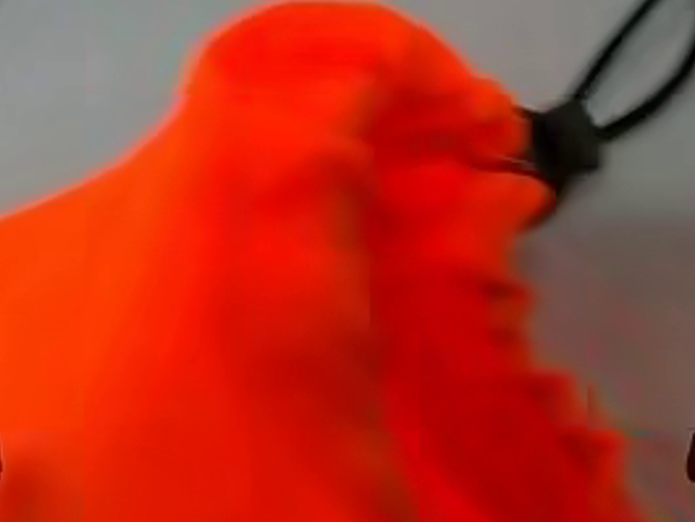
- From the camera, how far is the spot at (360, 486)?
- The z-distance from the camera to the spot at (360, 486) is 0.095 m.
- From the camera, how far is the spot at (292, 226)?
- The z-distance from the camera to the spot at (292, 226) is 0.109 m.
- From the camera, how far is the spot at (229, 326)?
- The z-distance from the camera to the spot at (229, 326) is 0.099 m.
